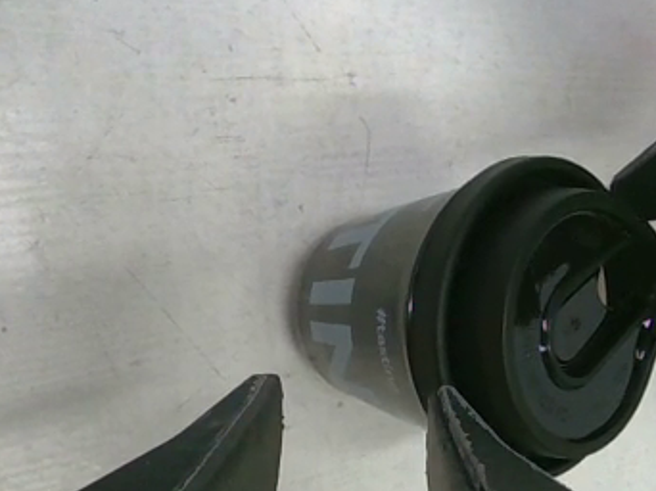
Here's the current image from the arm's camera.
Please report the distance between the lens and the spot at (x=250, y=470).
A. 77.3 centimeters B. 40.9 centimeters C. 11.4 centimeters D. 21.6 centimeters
C.
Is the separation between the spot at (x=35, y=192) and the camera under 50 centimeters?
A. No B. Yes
B.
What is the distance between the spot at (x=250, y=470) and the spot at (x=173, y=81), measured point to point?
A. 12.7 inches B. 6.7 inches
B.
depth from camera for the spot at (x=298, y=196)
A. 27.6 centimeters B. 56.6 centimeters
A.
